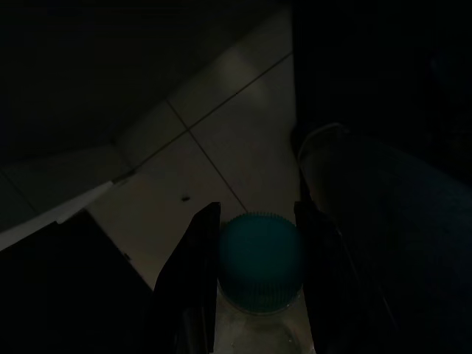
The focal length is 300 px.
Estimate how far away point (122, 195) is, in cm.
63.4
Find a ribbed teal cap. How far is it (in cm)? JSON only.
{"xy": [259, 276], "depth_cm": 8.1}
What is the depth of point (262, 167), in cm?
60.6
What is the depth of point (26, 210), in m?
0.35
